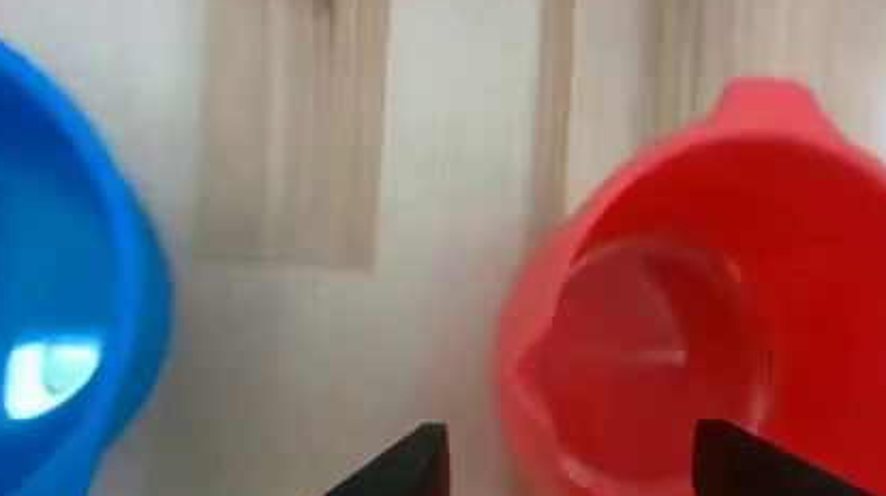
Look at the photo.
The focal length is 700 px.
1. If the image were cropped to keep only x >= width / 2, would the red cup be cut out?
no
2. Measuring x from the photo's centre, increasing to the left, is the red cup's horizontal error negative or positive?
negative
